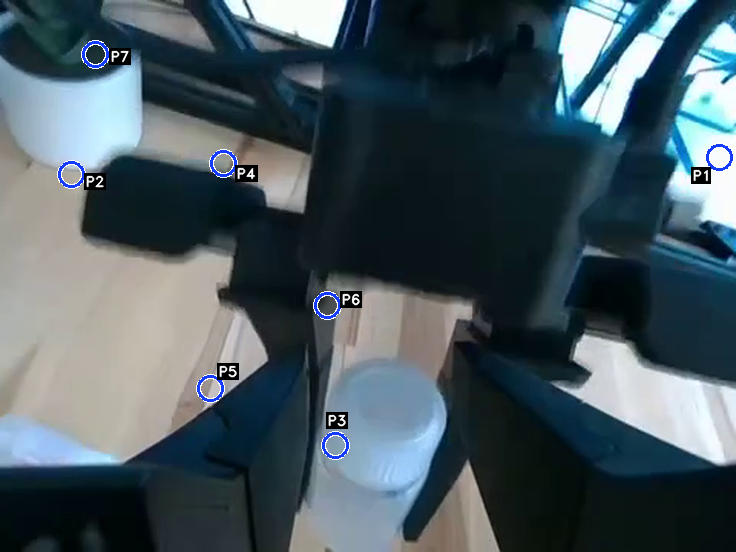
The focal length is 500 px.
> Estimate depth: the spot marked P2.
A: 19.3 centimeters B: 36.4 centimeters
B: 36.4 centimeters
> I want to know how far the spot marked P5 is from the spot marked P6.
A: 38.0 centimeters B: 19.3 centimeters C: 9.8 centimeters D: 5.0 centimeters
B: 19.3 centimeters
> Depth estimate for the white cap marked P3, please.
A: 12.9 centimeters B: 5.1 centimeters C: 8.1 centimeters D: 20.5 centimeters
A: 12.9 centimeters
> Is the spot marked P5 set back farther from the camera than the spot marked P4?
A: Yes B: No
B: No
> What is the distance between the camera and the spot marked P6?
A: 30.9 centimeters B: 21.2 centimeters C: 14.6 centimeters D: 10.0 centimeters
C: 14.6 centimeters
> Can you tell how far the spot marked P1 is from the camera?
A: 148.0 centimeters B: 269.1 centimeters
B: 269.1 centimeters
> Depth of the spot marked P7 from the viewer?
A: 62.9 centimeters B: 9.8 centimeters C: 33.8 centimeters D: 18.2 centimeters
C: 33.8 centimeters
